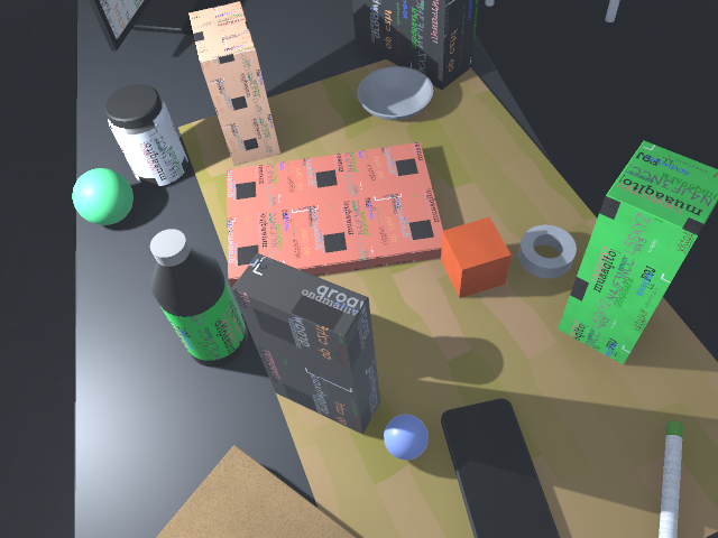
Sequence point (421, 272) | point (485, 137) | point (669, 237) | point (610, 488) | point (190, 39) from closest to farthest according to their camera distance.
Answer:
point (669, 237) → point (610, 488) → point (421, 272) → point (485, 137) → point (190, 39)

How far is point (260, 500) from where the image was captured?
0.550 metres

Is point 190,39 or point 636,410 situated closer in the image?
point 636,410

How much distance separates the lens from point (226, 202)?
0.786 m

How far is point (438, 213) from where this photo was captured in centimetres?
72.9

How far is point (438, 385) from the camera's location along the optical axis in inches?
24.78

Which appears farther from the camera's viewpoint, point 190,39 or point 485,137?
point 190,39

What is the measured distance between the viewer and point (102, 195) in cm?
73.2

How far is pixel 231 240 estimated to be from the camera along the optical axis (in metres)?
0.728

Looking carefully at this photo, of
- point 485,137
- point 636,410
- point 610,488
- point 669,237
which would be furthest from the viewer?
point 485,137

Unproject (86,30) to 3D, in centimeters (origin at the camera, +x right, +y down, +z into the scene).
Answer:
(-42.7, -37.4, 101.8)

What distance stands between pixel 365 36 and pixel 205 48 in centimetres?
29.4

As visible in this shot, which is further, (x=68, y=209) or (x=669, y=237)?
(x=68, y=209)

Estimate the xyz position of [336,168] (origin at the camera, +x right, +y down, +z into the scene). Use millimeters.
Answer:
(-28, -121, 780)

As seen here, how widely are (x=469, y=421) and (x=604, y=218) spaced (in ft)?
0.728

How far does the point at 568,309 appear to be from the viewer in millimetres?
619

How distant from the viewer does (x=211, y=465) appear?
23.73 inches

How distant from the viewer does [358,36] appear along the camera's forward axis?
36.71 inches

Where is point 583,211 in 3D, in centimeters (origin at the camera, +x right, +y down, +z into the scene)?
(25.6, -6.6, 73.8)

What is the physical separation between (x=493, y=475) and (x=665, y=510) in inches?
5.58

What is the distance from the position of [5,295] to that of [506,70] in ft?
4.923

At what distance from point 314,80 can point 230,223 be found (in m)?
0.283

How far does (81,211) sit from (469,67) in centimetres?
53.6
